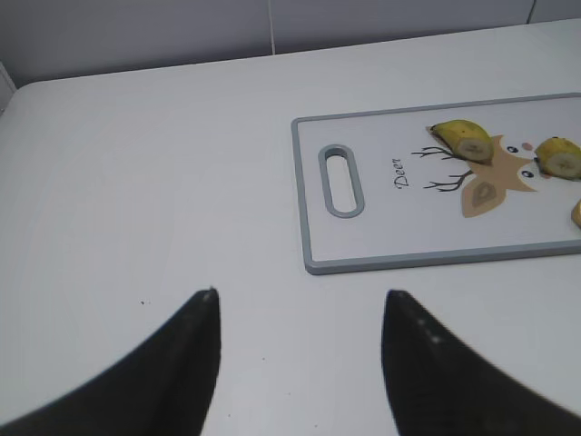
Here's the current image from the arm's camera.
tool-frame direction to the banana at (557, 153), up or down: down
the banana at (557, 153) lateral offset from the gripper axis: 261 millimetres to the right
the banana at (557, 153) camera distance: 450 millimetres
